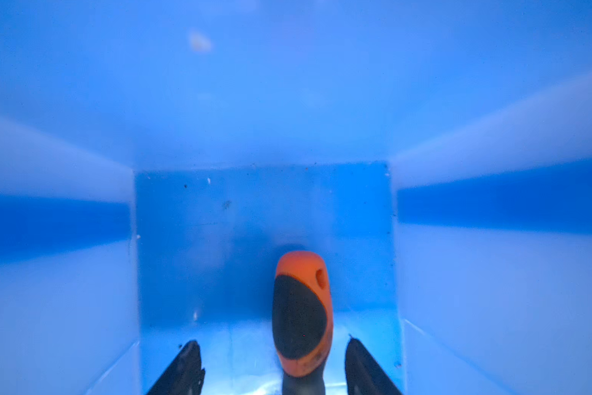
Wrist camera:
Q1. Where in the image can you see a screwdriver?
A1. (299, 314)

